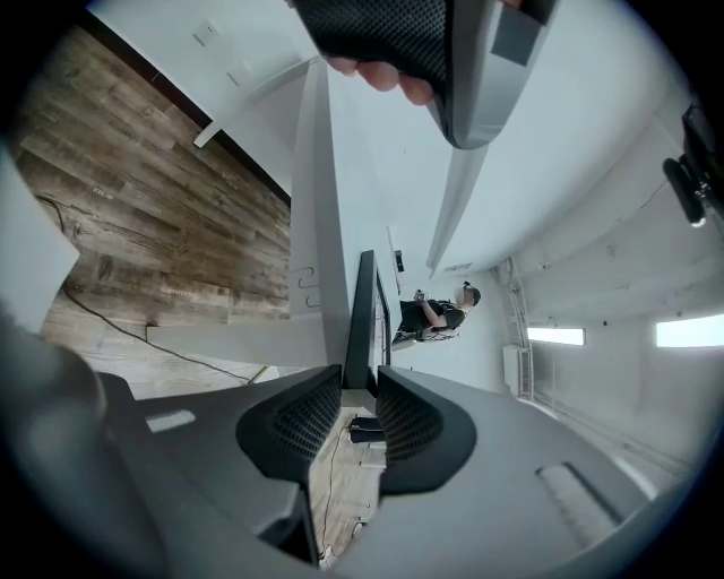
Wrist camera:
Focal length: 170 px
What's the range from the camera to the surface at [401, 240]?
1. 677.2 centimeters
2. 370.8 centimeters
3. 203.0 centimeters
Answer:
3.
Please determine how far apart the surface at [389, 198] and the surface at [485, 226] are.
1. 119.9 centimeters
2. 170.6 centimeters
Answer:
1.
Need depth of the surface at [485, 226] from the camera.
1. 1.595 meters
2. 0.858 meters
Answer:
1.
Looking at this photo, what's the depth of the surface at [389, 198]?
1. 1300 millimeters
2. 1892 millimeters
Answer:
1.
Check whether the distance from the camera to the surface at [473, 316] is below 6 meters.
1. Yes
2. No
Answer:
1.
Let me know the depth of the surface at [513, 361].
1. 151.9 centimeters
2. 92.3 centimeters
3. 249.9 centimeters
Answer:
3.
